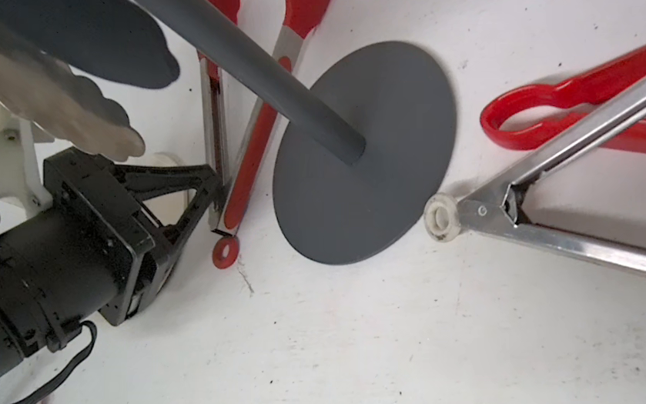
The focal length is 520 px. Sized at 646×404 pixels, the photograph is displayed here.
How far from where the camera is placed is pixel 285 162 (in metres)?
0.379

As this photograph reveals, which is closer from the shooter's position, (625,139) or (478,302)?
(625,139)

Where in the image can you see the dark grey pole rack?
(219,41)

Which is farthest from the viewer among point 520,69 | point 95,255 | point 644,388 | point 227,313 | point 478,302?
point 227,313

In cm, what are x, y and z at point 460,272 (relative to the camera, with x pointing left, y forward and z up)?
(-7.3, 26.2, -3.4)

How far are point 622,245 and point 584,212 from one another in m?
0.027

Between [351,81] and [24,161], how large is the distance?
0.191m

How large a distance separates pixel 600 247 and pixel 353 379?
146 millimetres

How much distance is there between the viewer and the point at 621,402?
0.622ft

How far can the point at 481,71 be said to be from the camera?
0.299 metres

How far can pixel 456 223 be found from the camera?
0.263m

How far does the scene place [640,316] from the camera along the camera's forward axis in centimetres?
19.7

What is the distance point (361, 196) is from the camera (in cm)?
32.0

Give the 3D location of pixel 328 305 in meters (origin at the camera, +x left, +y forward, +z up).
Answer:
(-0.005, 0.312, -0.059)

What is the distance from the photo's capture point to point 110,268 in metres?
0.311

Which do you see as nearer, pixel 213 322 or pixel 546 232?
pixel 546 232

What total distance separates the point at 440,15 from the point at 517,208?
0.148 meters

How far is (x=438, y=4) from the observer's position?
0.341m
